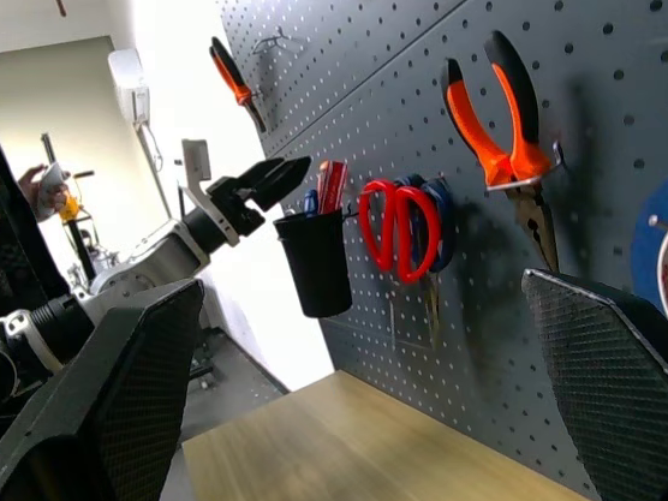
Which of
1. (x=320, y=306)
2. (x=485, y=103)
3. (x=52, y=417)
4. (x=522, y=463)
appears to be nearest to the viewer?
(x=52, y=417)

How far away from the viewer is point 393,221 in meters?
0.43

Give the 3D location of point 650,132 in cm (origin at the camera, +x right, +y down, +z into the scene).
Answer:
(15.5, -5.8, 23.4)

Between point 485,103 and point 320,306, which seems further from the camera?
point 320,306

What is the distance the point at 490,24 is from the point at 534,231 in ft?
0.44

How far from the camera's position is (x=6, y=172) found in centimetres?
82.8

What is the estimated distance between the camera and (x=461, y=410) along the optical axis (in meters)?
0.49

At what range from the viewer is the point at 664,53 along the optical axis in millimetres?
219

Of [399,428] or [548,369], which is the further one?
[399,428]

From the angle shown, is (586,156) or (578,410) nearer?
(578,410)

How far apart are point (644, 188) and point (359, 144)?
0.973 feet

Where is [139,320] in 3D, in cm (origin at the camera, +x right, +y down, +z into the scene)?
(-3.0, 1.1, 7.2)

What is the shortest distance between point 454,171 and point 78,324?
0.34m

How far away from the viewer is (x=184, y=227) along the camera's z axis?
449 millimetres

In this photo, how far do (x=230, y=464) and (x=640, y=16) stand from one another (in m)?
0.65

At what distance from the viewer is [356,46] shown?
0.45 metres

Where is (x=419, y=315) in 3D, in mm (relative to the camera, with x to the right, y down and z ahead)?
(92, 70, 508)

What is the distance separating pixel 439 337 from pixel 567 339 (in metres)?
0.41

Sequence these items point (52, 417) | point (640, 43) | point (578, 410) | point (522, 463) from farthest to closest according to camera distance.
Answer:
point (522, 463)
point (640, 43)
point (578, 410)
point (52, 417)

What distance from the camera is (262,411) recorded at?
30.23 inches

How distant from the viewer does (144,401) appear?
69 mm

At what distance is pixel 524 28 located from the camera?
0.925 ft

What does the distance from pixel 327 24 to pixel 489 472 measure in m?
0.47
